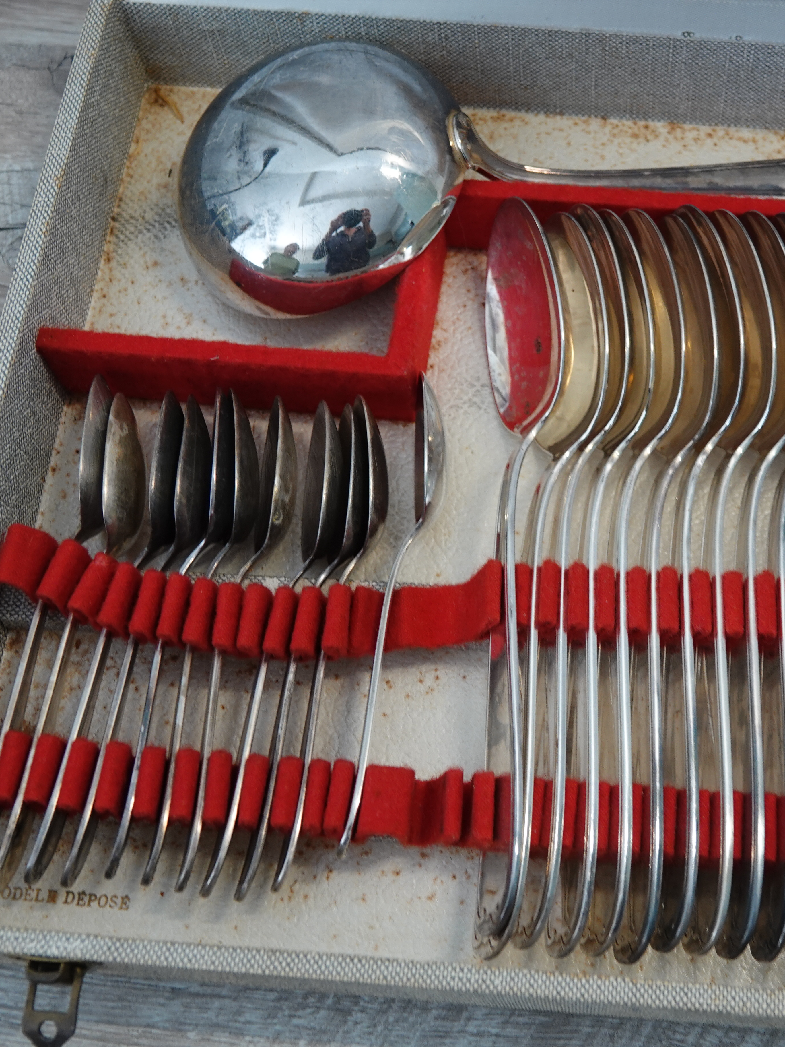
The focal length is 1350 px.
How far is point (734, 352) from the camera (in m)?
0.362
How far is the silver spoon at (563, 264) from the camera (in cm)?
37.2
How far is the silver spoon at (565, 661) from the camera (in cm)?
37.3
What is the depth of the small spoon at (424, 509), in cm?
37.6
